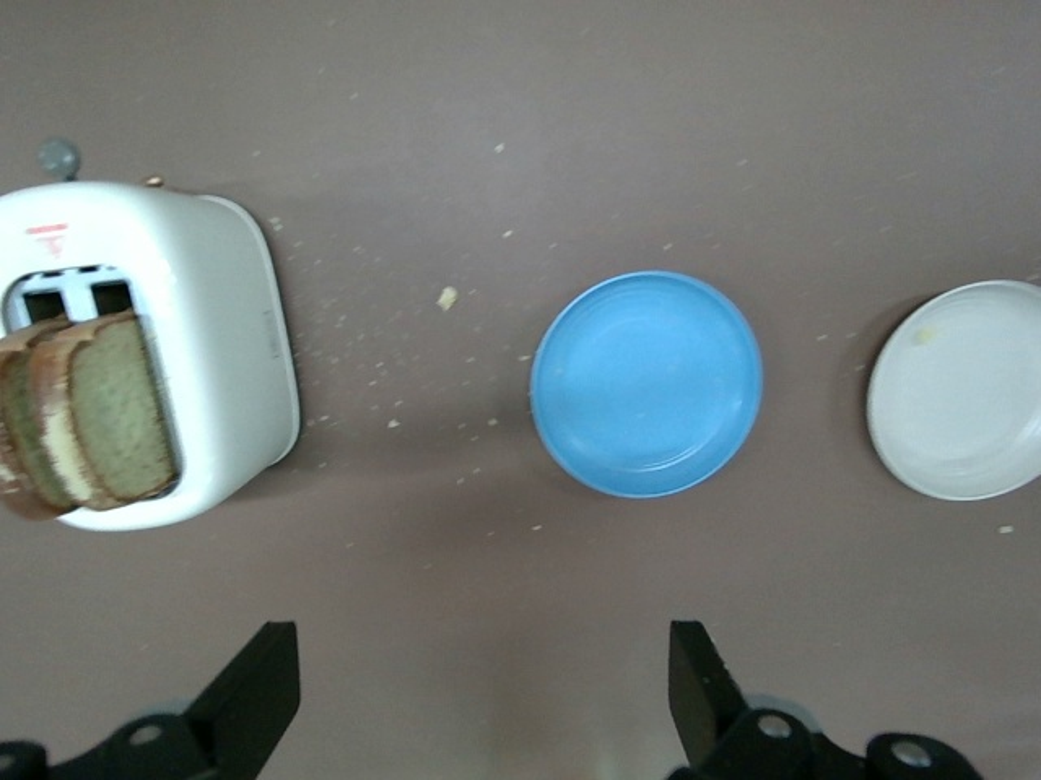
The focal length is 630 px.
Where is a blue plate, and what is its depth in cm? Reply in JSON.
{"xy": [648, 369], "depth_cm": 55.6}
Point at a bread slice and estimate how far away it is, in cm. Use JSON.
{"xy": [106, 439], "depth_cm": 34.9}
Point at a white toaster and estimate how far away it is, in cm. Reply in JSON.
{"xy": [88, 247], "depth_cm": 37.3}
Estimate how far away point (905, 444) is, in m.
0.56
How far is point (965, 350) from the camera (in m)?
0.56
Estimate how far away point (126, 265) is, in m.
0.38
